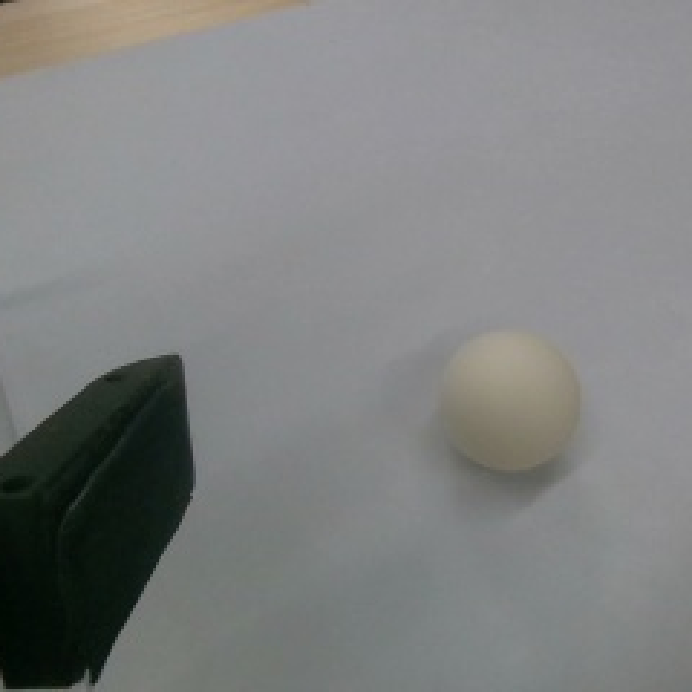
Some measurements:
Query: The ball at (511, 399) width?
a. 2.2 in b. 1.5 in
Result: b. 1.5 in
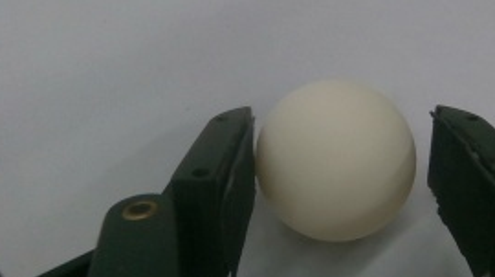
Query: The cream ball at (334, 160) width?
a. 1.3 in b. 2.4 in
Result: a. 1.3 in
